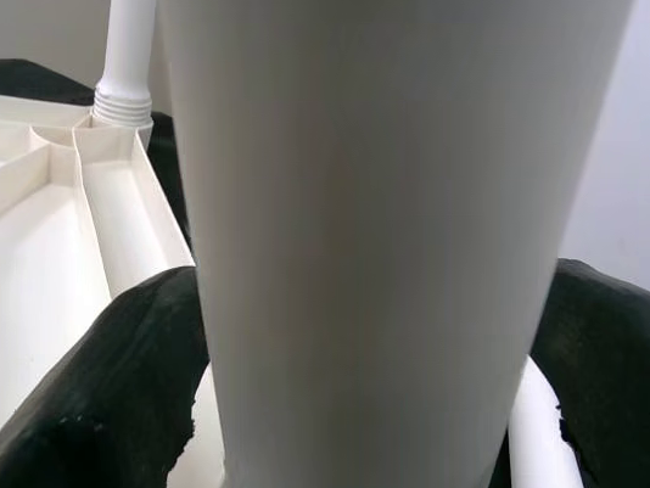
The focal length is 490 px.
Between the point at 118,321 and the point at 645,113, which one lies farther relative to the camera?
the point at 645,113

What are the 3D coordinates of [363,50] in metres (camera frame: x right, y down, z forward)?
(0.004, -0.019, 0.047)

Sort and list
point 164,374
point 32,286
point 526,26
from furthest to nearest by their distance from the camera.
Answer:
1. point 32,286
2. point 164,374
3. point 526,26

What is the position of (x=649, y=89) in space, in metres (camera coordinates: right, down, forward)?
(0.242, -0.115, 0.363)

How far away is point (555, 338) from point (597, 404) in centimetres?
1.1

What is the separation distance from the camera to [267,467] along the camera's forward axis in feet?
0.234

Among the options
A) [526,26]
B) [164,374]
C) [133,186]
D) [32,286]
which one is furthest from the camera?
[133,186]

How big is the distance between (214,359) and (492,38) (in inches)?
2.23

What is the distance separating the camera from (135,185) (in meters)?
0.366

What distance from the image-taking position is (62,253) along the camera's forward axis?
11.57 inches

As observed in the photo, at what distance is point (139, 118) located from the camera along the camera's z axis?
0.397m

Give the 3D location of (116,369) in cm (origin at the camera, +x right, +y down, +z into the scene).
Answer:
(-2.6, 1.6, 6.2)

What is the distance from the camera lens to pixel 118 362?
6.3 cm

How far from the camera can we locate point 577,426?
0.074 metres

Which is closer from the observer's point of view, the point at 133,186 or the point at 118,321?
the point at 118,321

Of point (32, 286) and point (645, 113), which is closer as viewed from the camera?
point (32, 286)

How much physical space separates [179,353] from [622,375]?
0.203 feet

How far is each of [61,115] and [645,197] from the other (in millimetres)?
458

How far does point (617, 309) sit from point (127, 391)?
0.219ft

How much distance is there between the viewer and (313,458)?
66 mm

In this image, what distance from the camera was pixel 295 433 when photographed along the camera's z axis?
0.215 ft

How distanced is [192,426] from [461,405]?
38mm

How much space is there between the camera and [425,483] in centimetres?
6.7
